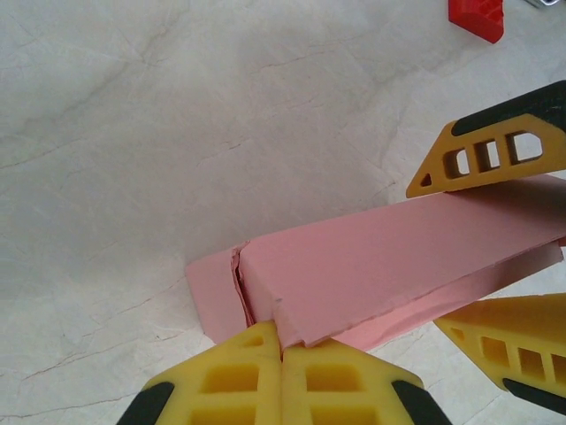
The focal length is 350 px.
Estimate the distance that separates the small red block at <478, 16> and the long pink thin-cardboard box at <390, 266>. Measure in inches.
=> 13.2
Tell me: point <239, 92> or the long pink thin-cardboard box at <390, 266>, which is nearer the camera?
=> long pink thin-cardboard box at <390, 266>
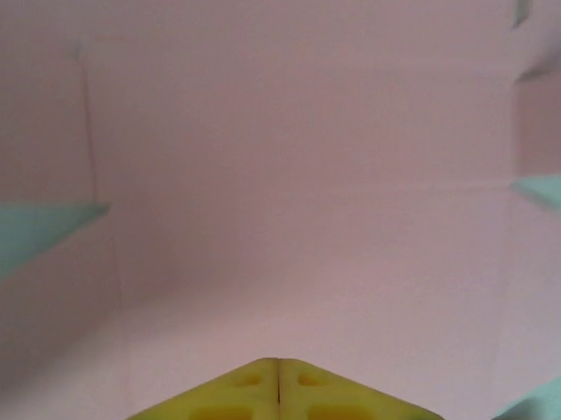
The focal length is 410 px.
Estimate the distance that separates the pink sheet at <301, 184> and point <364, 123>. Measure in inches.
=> 1.2
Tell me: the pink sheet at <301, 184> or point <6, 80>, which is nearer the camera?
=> point <6, 80>
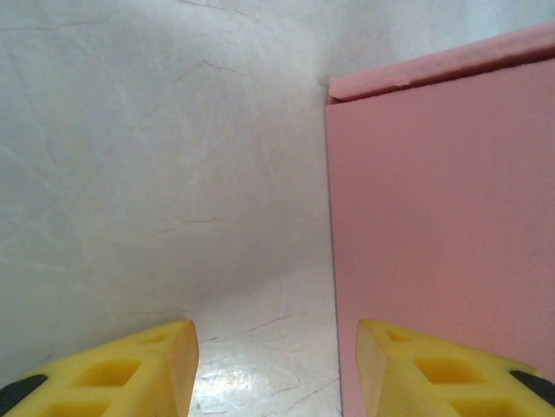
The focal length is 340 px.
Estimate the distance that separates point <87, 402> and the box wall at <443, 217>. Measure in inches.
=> 3.4
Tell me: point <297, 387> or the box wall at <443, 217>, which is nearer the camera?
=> box wall at <443, 217>
